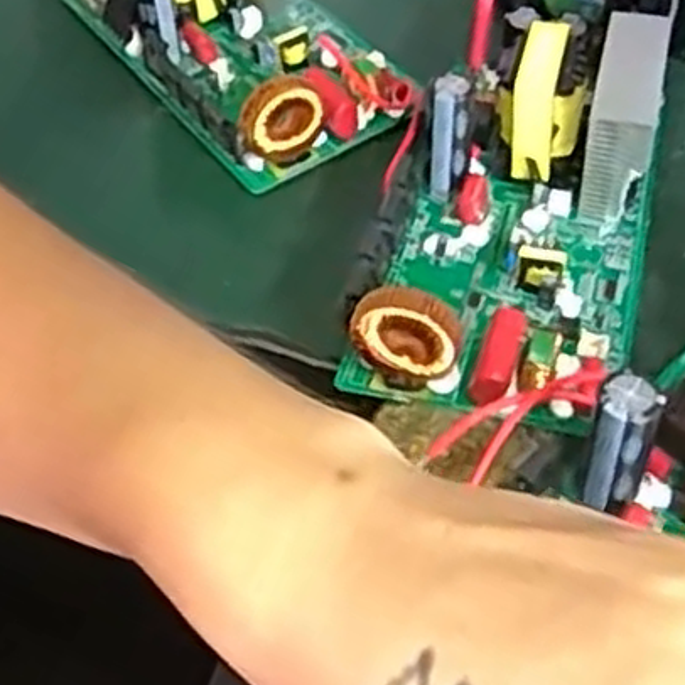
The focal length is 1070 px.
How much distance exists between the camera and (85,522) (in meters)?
0.25

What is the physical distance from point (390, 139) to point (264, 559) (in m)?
0.28

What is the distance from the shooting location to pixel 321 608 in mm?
197

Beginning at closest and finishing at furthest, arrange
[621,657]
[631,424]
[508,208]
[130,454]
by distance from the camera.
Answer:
1. [621,657]
2. [130,454]
3. [631,424]
4. [508,208]

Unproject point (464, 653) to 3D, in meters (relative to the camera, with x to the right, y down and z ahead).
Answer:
(0.021, 0.052, 0.182)

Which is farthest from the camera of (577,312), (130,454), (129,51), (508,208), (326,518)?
(129,51)

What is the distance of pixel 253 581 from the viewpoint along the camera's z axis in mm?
205

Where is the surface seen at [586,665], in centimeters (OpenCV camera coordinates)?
(3.9, 5.2, 17.4)

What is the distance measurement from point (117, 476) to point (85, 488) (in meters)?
0.01

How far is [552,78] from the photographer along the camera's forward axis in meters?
0.40

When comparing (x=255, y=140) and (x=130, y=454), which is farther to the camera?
(x=255, y=140)

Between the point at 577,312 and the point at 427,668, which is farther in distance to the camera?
the point at 577,312

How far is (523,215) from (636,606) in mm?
245

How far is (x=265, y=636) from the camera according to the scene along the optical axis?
0.20 m

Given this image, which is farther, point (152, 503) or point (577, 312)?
point (577, 312)

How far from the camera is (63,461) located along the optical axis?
0.25 meters

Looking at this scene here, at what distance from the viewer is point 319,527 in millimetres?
206

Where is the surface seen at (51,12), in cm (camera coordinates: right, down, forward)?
(-14.6, -16.6, 53.4)

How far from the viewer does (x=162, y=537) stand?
0.22m

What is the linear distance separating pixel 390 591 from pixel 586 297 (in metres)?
0.21

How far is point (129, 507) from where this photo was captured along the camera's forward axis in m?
0.23

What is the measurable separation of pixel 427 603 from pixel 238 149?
0.915 ft

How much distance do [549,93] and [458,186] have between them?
0.05 m
